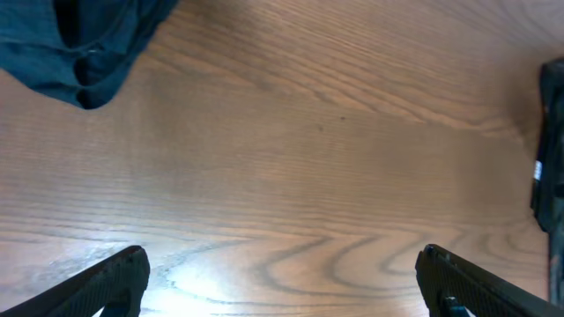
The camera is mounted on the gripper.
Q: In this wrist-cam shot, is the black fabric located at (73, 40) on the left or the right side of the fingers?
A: left
